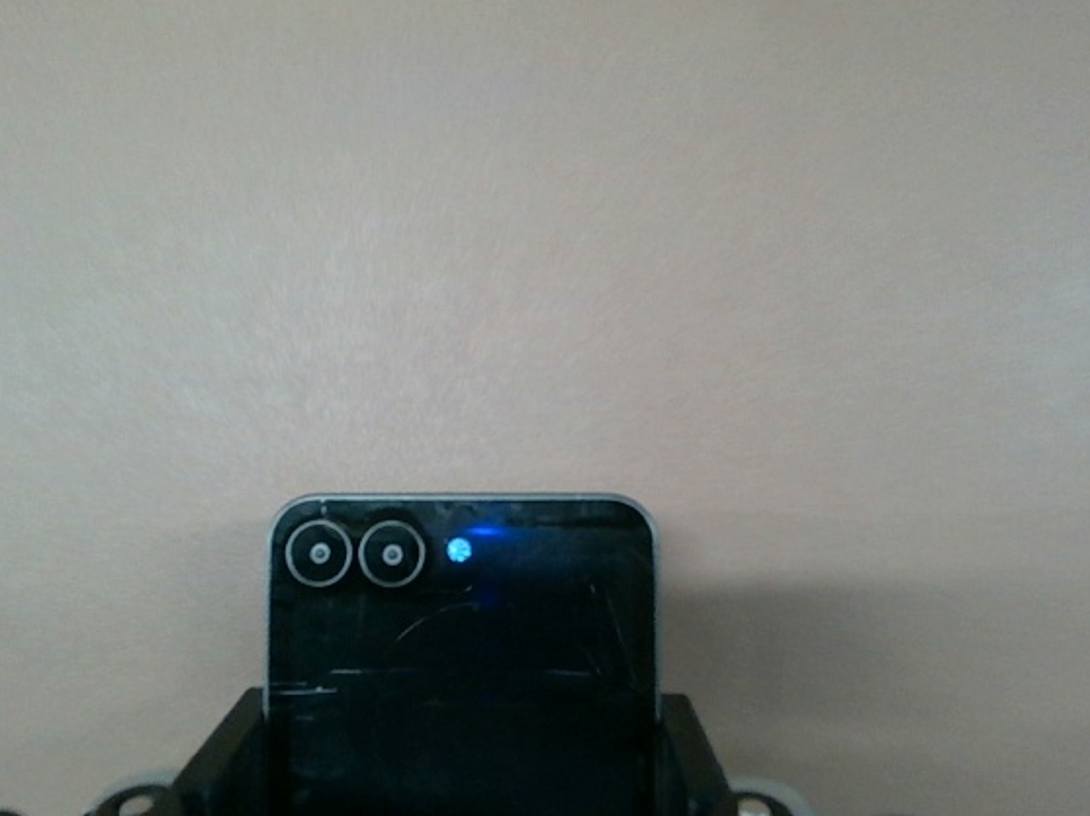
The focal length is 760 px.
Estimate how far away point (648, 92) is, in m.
0.19
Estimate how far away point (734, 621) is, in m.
0.18
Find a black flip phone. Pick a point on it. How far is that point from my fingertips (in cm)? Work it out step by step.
Where the fingertips would meet: pixel (473, 722), depth ≈ 16.4 cm
Black flip phone: pixel (464, 674), depth ≈ 14.1 cm
Forward = object depth - fingertip depth = 14.1 - 16.4 = -2.3 cm
Right of the fingertips ≈ 0.0 cm
Down from the fingertips ≈ -1.7 cm
Total distance = √(forward² + right² + down²) = √((-2.3)² + 0.0² + (-1.7)²) = 2.9 cm
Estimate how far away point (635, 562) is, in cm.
14.2
